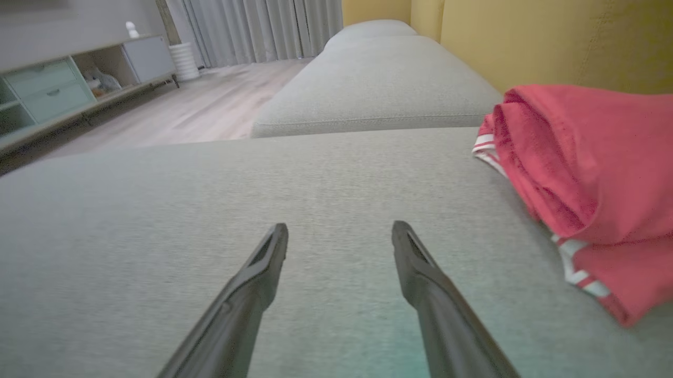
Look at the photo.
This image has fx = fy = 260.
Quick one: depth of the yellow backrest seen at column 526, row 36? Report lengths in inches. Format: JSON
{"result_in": 19.3}
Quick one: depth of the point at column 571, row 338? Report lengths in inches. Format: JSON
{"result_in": 4.7}
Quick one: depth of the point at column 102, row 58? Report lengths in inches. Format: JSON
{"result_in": 80.7}
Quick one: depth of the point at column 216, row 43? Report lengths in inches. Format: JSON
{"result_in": 128.5}
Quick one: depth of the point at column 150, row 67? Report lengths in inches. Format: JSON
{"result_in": 88.7}
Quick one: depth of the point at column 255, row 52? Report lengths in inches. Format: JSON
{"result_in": 129.6}
